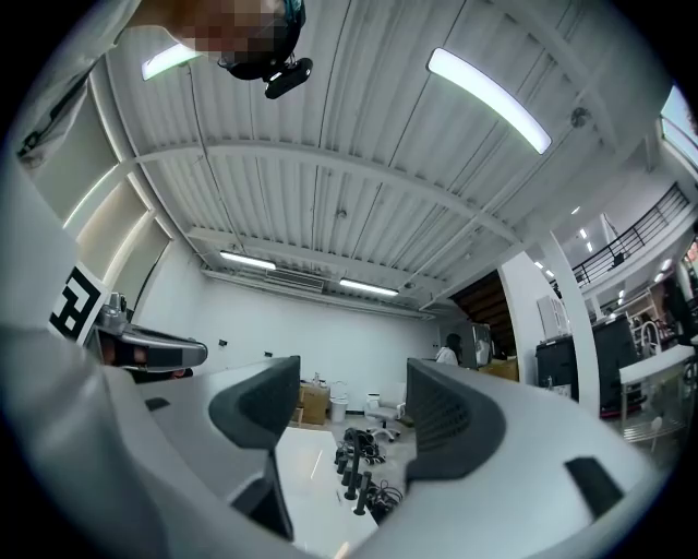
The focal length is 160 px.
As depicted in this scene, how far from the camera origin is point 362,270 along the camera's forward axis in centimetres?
302.3

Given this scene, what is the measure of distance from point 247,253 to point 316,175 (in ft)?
8.299

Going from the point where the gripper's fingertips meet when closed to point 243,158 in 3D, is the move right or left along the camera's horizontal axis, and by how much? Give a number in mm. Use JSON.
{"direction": "left", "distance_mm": 1289}

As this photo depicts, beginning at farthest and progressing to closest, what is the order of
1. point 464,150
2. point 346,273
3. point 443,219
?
1. point 346,273
2. point 443,219
3. point 464,150

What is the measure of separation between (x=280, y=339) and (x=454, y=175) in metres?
4.436

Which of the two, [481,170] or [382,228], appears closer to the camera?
[481,170]

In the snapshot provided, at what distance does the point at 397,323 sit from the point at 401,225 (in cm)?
316.2

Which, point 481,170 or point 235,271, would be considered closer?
point 481,170

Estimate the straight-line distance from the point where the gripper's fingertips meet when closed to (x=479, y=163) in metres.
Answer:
2.174

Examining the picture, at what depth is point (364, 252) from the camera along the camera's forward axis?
288.1cm

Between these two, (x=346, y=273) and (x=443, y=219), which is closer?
(x=443, y=219)

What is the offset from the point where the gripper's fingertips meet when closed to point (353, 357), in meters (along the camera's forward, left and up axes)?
(3.764, -0.033, -1.907)

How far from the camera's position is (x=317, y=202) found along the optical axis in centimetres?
204.3

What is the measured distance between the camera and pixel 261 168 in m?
1.618

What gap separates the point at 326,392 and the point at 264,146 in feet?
12.564

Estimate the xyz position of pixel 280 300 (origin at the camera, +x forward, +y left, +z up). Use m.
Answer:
(4.077, 1.886, -0.569)

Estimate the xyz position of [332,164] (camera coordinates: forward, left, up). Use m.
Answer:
(1.380, 0.199, 1.099)

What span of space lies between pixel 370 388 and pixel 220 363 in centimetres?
367.3

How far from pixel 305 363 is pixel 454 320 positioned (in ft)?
15.534

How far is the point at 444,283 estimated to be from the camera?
3.362 metres

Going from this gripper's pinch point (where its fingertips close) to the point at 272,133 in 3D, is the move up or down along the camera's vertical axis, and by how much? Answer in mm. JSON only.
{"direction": "up", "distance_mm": 1543}

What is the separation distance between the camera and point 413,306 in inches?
182.60

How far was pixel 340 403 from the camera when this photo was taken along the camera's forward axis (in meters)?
2.879

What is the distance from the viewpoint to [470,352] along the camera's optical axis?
2.578m

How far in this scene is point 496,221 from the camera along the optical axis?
1709mm

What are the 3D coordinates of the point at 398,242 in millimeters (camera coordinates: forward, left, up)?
(2561, -737, 583)

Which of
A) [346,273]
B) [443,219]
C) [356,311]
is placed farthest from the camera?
[356,311]
